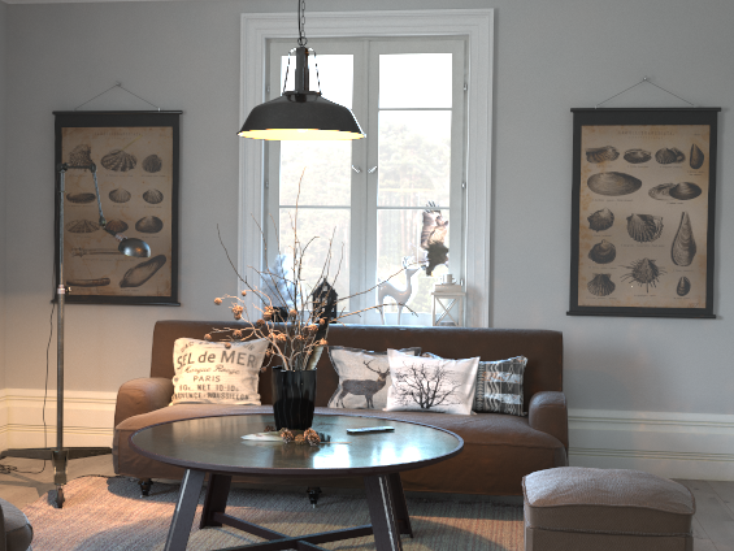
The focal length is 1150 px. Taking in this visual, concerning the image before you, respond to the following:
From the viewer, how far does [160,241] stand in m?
6.66

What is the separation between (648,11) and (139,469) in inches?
143

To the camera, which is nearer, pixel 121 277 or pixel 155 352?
pixel 155 352

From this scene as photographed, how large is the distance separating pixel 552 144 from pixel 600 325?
3.38ft

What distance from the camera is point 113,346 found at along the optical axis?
675 cm

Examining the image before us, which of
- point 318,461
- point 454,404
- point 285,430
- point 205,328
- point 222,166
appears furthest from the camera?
point 222,166

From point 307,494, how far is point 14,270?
241 cm

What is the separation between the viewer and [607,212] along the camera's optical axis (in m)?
6.35

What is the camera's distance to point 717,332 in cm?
633

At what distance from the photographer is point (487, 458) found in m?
5.15

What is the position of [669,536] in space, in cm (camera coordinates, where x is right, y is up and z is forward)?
(99, -85, 382)

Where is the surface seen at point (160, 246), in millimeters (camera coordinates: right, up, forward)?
(-1203, 170, 6663)

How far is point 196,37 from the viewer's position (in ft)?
21.8

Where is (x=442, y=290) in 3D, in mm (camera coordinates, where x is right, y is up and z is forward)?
(411, -82, 6330)

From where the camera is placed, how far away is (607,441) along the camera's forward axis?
637cm

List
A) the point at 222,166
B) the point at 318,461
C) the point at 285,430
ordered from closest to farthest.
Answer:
1. the point at 318,461
2. the point at 285,430
3. the point at 222,166

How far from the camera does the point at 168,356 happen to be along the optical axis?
6058 millimetres

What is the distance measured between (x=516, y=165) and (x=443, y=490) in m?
2.07

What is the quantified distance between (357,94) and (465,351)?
5.51 feet

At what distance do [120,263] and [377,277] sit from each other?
151cm

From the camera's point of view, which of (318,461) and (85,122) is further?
(85,122)

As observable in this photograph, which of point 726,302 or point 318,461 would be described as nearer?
point 318,461

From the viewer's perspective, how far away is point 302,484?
5265 millimetres
